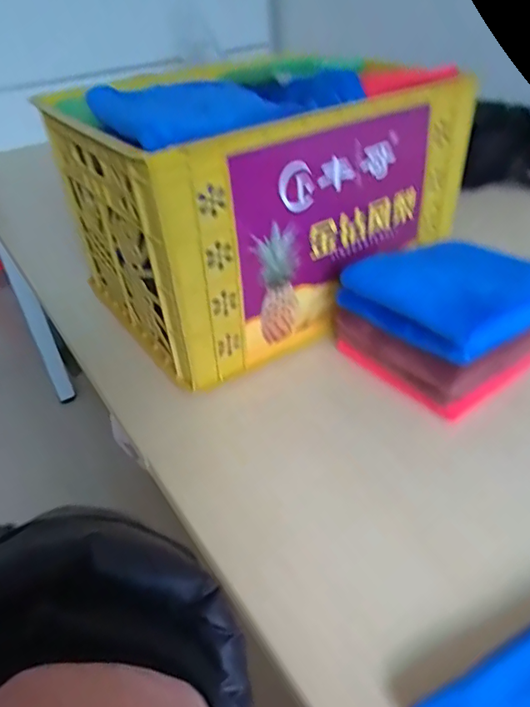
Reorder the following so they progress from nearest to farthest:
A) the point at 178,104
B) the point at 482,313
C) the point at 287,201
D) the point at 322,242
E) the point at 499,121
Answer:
the point at 482,313
the point at 287,201
the point at 322,242
the point at 178,104
the point at 499,121

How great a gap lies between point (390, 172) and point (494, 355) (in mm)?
259

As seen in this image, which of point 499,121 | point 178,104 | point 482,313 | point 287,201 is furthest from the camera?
point 499,121

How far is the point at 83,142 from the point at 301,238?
270 millimetres

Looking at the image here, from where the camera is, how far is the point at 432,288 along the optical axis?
544mm

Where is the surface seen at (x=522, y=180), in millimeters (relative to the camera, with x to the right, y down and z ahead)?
(607, -408, 1224)

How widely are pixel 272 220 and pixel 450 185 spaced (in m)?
0.31

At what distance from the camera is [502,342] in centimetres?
53.2

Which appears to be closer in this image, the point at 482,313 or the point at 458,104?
the point at 482,313

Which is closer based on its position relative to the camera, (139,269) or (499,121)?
(139,269)

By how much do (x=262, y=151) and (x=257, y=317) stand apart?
0.19 m

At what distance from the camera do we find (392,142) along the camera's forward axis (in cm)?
62.6

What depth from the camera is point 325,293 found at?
66.9 centimetres

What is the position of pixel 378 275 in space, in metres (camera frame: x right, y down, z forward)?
(0.126, -0.086, 0.573)

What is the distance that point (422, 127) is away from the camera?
64.6 centimetres

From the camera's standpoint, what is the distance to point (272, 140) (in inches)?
20.79

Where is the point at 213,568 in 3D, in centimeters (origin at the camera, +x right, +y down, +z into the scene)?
(-5.1, 21.4, 51.7)

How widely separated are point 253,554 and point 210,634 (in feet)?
1.34

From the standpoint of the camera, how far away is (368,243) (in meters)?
0.67

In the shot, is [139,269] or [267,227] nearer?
[267,227]

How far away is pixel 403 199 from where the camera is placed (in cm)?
68.2

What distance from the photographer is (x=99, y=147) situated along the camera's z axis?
1.886ft

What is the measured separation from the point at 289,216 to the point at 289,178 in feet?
0.14
